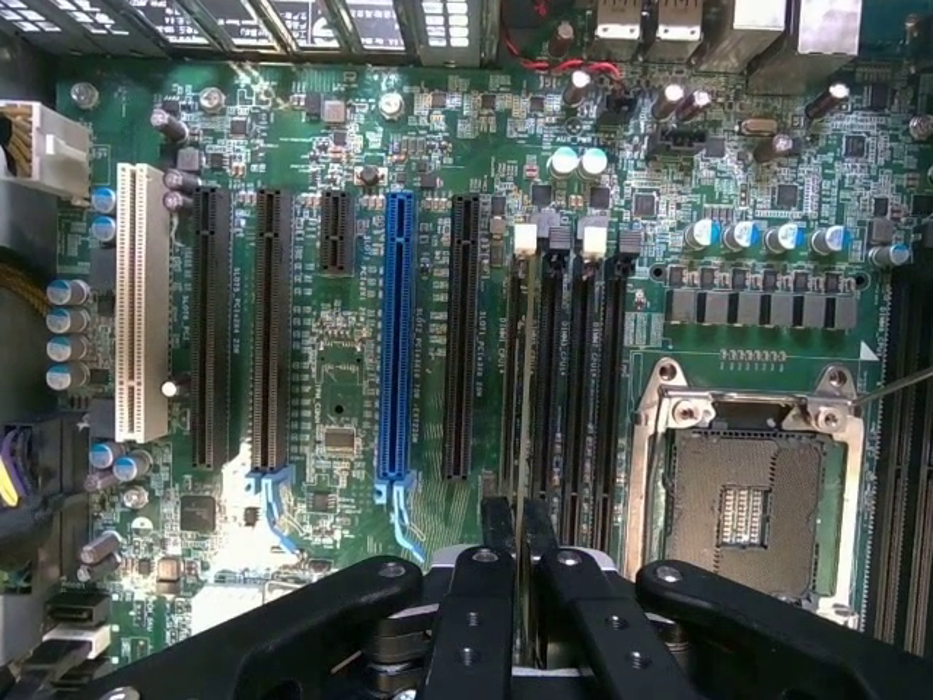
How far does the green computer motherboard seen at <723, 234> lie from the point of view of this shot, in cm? 18.3 centimeters
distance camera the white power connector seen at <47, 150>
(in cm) 16.3 centimeters
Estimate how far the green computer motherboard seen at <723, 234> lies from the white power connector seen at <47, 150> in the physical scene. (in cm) 20.5 centimeters
